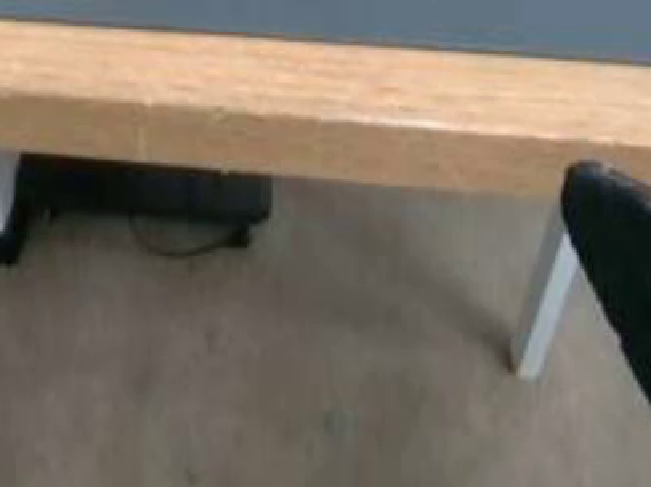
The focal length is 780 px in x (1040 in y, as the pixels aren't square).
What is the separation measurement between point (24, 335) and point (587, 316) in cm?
83.7

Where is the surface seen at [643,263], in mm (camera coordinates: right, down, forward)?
(41, 2, 112)

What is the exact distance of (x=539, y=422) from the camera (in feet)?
3.73

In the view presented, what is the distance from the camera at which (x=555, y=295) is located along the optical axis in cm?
109.7

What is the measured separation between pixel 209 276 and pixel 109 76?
3.117 feet

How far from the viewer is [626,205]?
11.4cm

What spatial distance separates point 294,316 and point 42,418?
382mm

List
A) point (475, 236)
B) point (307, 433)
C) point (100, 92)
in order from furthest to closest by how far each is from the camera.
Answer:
point (475, 236) → point (307, 433) → point (100, 92)

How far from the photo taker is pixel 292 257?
1.25 meters

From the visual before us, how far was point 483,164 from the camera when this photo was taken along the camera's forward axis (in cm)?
26.5

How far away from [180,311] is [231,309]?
3.03 inches

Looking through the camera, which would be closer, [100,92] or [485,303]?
[100,92]

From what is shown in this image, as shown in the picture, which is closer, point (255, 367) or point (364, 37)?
point (364, 37)

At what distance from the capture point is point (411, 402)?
1122 millimetres

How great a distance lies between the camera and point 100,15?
283mm

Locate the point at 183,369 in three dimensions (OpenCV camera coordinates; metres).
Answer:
(-0.202, 0.133, 1.095)

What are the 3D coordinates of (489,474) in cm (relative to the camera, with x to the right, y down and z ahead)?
(20.1, 21.9, 107.6)

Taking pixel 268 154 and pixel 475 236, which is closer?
pixel 268 154

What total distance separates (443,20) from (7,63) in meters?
0.16

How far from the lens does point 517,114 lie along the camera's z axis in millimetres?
269

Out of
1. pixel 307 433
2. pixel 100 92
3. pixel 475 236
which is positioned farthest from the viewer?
pixel 475 236

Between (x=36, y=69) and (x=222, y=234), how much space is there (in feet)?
3.28

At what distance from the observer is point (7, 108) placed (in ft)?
0.83
